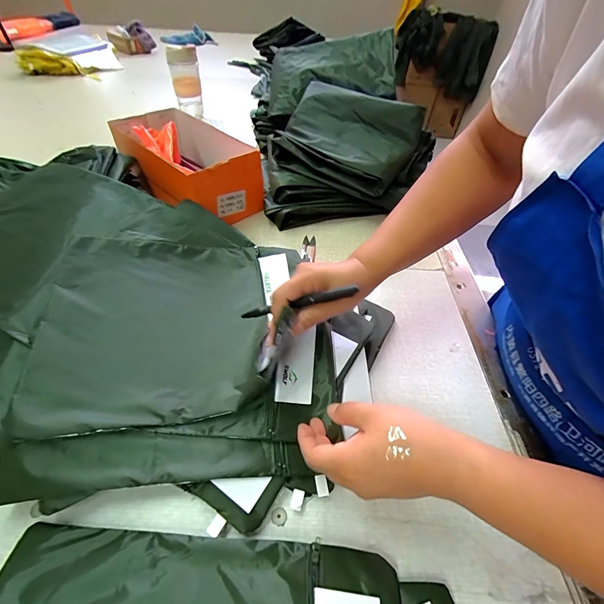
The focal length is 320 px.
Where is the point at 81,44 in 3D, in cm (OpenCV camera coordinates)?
(-98.6, -115.0, 140.9)

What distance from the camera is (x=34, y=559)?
25.4cm

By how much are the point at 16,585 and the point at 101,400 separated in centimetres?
14.1

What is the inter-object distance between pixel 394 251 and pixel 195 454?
292 mm

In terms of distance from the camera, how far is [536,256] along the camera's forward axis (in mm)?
200

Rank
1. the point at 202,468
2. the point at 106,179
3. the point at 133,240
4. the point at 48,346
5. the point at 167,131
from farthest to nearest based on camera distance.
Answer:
the point at 167,131 → the point at 106,179 → the point at 133,240 → the point at 48,346 → the point at 202,468

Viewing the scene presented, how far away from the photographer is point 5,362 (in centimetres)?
33.3

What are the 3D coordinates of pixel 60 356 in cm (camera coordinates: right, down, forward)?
(-25.2, 5.6, 32.9)

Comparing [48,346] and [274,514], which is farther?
[48,346]

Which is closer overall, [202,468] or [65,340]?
[202,468]

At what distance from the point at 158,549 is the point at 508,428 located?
1.196 feet

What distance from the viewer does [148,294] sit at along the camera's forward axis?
1.340ft

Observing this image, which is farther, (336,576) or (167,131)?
(167,131)

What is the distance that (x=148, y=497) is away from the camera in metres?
0.298

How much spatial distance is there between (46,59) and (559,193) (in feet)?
5.553

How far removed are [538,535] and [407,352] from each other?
9.43 inches

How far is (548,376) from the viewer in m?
0.243

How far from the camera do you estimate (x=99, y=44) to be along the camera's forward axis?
1.460 metres

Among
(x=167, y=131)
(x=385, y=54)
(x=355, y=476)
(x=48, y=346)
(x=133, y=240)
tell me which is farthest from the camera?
(x=385, y=54)

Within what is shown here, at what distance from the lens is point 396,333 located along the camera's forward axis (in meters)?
0.432

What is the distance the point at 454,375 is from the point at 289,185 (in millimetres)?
432

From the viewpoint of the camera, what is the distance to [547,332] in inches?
7.89

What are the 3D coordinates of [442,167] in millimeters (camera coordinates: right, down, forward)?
(152, -145, 341)
